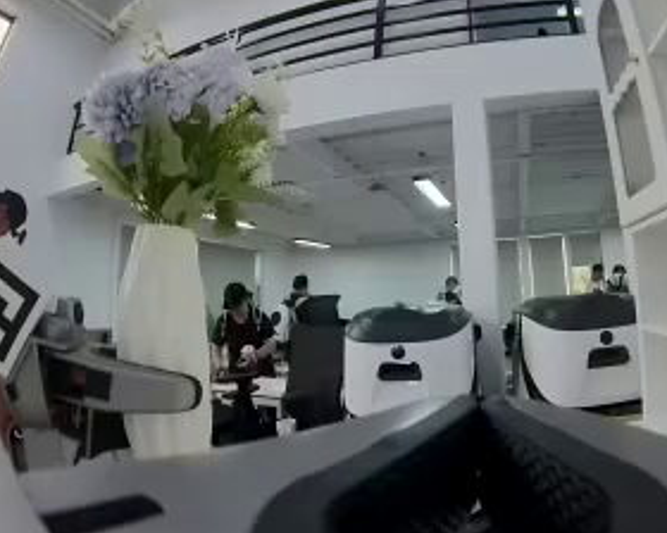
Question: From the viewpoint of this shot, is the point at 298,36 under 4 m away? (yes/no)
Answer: Yes.

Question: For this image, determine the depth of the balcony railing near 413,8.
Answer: 2386 mm.

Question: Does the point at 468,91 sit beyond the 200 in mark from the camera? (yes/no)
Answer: No.

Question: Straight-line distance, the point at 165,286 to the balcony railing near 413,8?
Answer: 2960 mm.

